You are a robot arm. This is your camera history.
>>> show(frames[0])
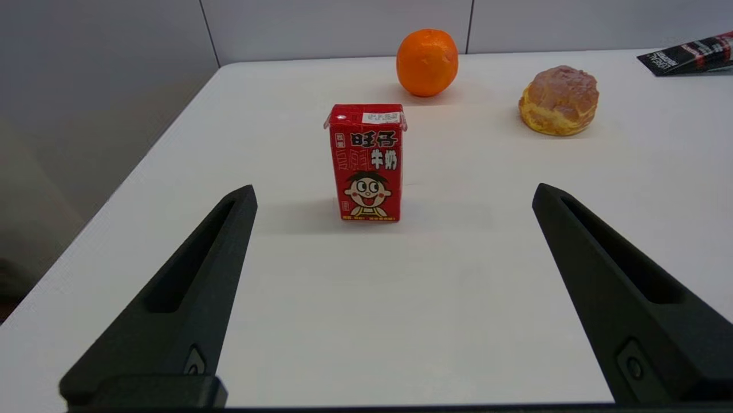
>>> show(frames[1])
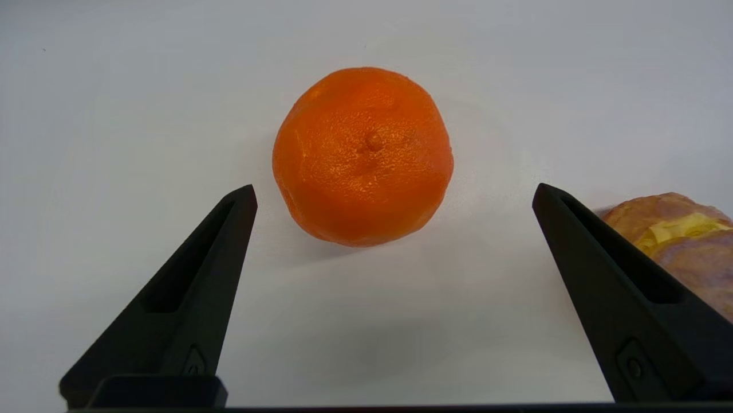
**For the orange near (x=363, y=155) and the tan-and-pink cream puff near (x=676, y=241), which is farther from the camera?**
The tan-and-pink cream puff is more distant.

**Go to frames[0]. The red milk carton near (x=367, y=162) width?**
Around 1.9 inches, I'd say.

